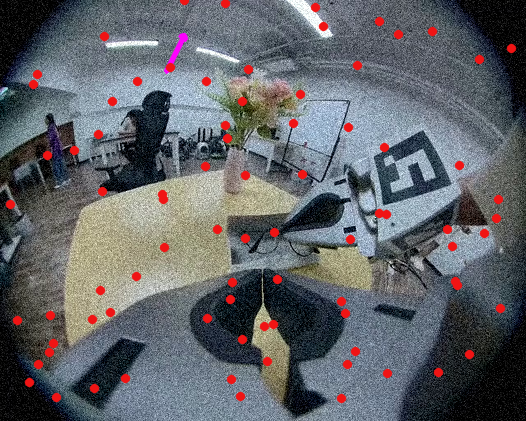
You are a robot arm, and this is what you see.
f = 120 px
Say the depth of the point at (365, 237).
100 millimeters
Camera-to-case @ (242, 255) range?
207 millimeters
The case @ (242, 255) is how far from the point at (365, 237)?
179 millimeters
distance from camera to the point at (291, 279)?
84 millimeters
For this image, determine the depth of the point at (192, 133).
3704 millimeters
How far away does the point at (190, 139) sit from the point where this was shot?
3172 millimeters
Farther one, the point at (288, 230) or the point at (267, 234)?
the point at (267, 234)
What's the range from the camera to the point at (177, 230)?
217 millimeters
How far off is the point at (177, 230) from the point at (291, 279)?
233 millimeters
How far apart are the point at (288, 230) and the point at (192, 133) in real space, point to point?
5131 millimeters
